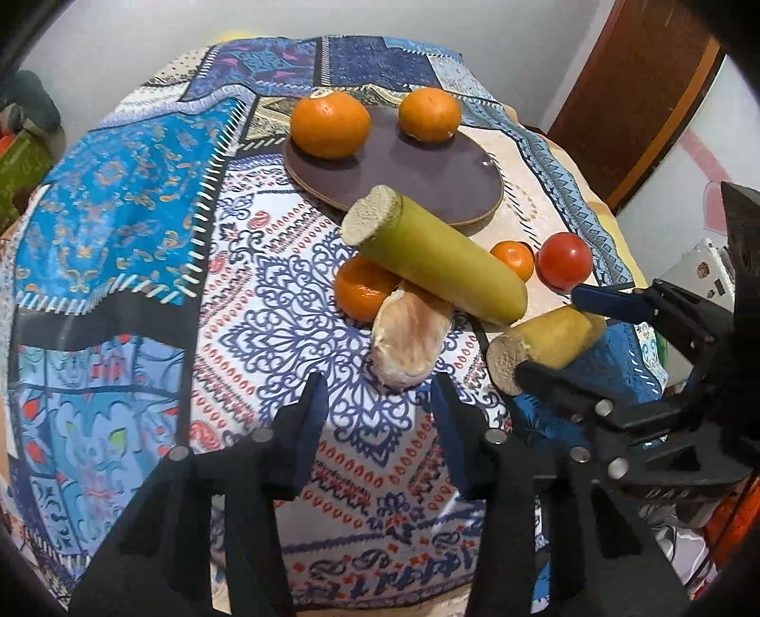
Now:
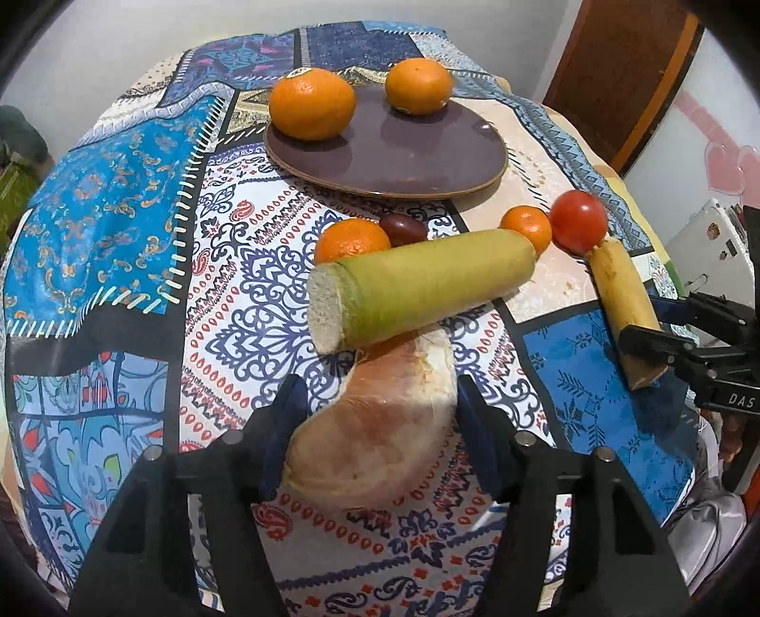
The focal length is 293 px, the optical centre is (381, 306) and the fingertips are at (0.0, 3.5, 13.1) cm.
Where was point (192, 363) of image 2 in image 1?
[205, 353]
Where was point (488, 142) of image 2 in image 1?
[487, 177]
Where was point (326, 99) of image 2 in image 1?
[344, 123]
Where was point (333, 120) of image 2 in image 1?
[348, 143]
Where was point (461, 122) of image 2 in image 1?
[465, 154]
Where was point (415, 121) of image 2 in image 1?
[423, 149]
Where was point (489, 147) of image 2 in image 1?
[487, 183]
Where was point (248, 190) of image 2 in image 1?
[265, 201]
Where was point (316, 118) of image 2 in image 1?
[333, 140]
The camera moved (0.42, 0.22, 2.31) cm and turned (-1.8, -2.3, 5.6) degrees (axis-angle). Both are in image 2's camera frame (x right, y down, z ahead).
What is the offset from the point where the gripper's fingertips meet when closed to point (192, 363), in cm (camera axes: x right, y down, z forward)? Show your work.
Match in image 1: (205, 353)
Lens distortion: too large to triangulate
Depth ~ 11.6 cm
Right of the camera ~ -9.0 cm
Down from the camera ~ 2.7 cm
Offset = (right, down, depth) - fingertips = (-9.0, 2.7, 11.6) - (0.0, 3.5, 13.1) = (-9.0, -0.8, -1.5) cm
Between the fingers? no
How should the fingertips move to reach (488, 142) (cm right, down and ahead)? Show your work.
Match in image 1: (487, 177)
Lens distortion: too large to triangulate
Depth ~ 20.8 cm
Right of the camera ~ 9.0 cm
Down from the camera ~ -13.9 cm
Offset = (right, down, depth) - fingertips = (9.0, -13.9, 20.8) - (0.0, 3.5, 13.1) = (9.0, -17.4, 7.7) cm
Between the fingers? no
